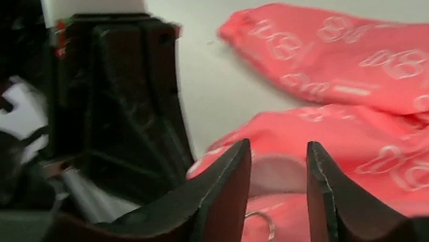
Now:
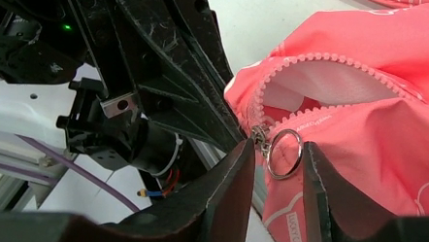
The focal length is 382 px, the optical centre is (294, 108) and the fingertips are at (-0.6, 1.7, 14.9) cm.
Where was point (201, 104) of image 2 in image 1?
[161, 179]
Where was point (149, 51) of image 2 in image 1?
[115, 124]
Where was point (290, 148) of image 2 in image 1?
[253, 228]
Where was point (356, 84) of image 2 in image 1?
[295, 176]
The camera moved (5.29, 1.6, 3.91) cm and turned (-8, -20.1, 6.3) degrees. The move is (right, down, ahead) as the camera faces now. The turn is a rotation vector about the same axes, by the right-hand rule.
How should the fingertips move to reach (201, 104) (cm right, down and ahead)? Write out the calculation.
Match in image 1: (161, 179)
Lens distortion: small
Without the rotation = (161, 179) rotated by (8, 20.1, -6.3) degrees = (306, 128)
Parallax in x = 306 - 201 = 105 px
Pixels from centre = 306 - 294 = 12 px
Depth = (focal length · move right - pixels from centre · move ahead) / parallax = (382 · 5.29 - 12 · 3.91) / 105 = (2020.78 - 46.92) / 105 = 1973.86 / 105 = 18.8 cm
Right of the camera = (x - centre x) · depth / focal length = (201 - 294) · 18.8 / 382 = -4.6 cm
Down from the camera = (y - centre y) · depth / focal length = (104 - 108) · 18.8 / 382 = -0.2 cm
Offset = (right, down, depth) - fingertips = (-4.6, -0.2, 18.8) - (-0.6, 1.7, 14.9) = (-4.0, -1.9, 3.9) cm
Is that point where the fingertips would close? no
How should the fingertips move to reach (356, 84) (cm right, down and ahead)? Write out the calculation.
Match in image 1: (295, 176)
Lens distortion: small
Without the rotation = (295, 176) rotated by (8, 20.1, -6.3) degrees = (439, 116)
Parallax in x = 439 - 356 = 83 px
Pixels from centre = 439 - 294 = 145 px
Depth = (focal length · move right - pixels from centre · move ahead) / parallax = (382 · 5.29 - 145 · 3.91) / 83 = (2020.78 - 566.95) / 83 = 1453.83 / 83 = 17.5 cm
Right of the camera = (x - centre x) · depth / focal length = (356 - 294) · 17.5 / 382 = 2.8 cm
Down from the camera = (y - centre y) · depth / focal length = (84 - 108) · 17.5 / 382 = -1.1 cm
Offset = (right, down, depth) - fingertips = (2.8, -1.1, 17.5) - (-0.6, 1.7, 14.9) = (3.4, -2.8, 2.6) cm
Is that point where the fingertips would close? no
